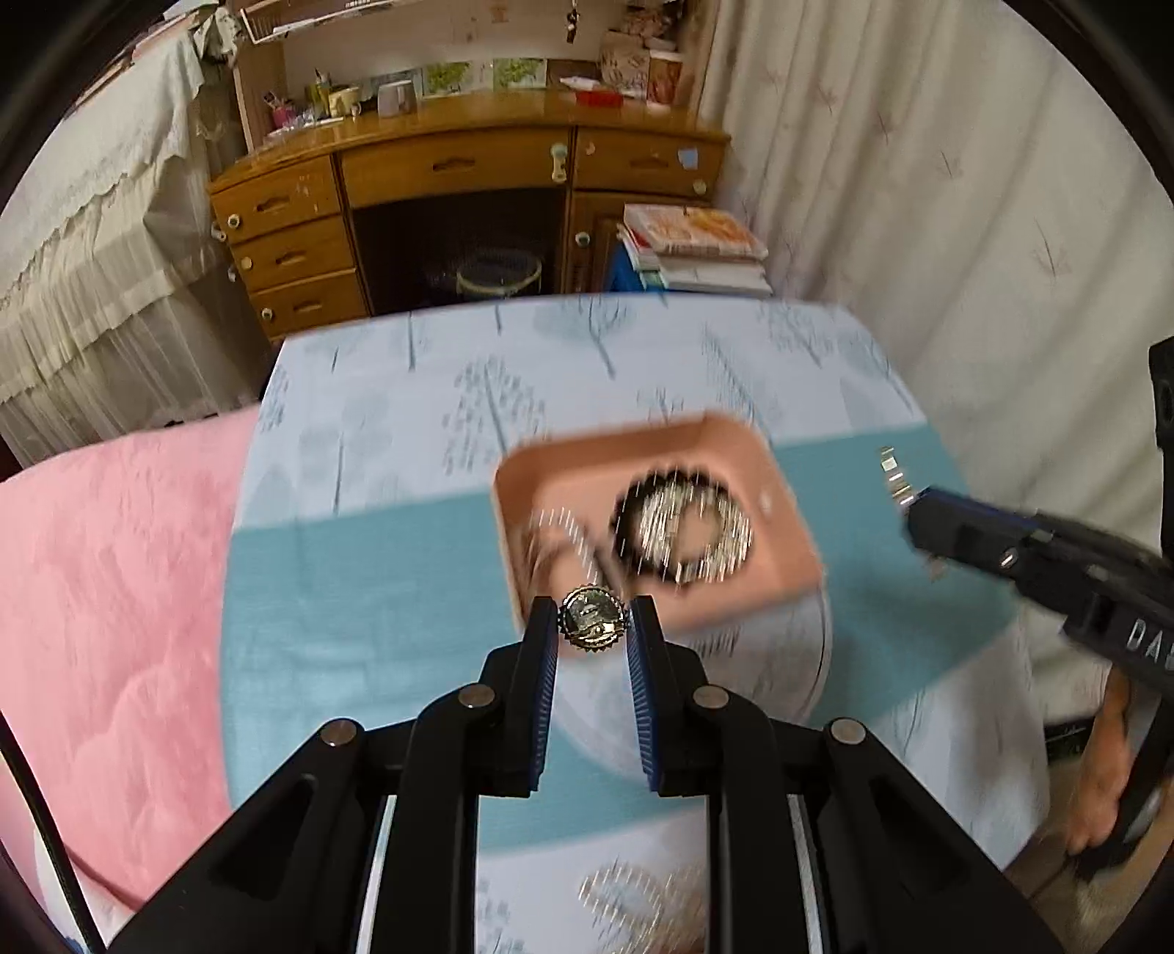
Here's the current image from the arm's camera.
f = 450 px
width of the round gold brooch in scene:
20 millimeters
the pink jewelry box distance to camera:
261 millimeters
